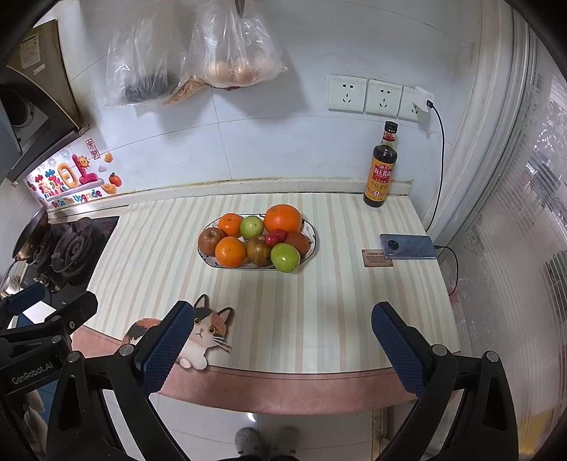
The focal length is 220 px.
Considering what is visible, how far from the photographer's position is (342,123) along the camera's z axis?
1.531 ft

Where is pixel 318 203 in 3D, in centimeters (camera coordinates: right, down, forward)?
(10.1, -10.7, 60.8)

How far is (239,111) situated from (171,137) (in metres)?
0.21

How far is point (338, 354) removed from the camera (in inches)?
14.30

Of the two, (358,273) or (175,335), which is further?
(358,273)

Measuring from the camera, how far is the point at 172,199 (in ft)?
2.18

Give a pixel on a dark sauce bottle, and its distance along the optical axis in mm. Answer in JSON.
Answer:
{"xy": [383, 167], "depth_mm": 481}

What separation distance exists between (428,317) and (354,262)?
221mm

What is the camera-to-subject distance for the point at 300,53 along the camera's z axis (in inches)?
12.99

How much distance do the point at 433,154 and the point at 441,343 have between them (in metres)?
0.51

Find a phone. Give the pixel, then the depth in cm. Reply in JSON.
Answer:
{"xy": [408, 246], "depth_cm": 49.1}

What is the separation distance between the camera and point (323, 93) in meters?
0.41

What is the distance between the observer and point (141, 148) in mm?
510

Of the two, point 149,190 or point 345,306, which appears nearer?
point 345,306

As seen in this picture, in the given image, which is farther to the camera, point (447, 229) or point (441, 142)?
point (447, 229)

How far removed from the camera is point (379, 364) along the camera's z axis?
34.0 cm

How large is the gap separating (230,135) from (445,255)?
721mm

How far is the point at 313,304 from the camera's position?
1.409 feet

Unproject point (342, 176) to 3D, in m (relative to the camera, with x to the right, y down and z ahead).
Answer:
(0.175, -0.187, 0.600)

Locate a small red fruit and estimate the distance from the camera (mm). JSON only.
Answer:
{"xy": [271, 239], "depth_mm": 441}

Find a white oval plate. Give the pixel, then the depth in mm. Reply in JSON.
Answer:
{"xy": [312, 231], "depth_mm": 511}
